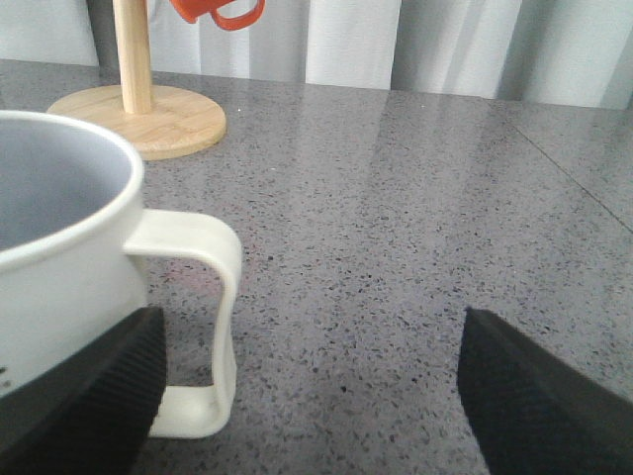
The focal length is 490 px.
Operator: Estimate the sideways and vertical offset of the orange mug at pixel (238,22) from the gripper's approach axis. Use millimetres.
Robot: The gripper should go 59 mm to the left and 85 mm up.
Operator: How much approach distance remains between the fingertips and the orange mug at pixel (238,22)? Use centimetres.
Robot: Looks like 28.8 cm.
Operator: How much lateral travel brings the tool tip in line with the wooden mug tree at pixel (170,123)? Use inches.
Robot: It comes to 4.4 in to the left.
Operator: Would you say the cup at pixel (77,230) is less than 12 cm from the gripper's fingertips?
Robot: Yes
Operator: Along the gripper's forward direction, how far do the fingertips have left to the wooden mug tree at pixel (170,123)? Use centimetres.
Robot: About 27.0 cm.
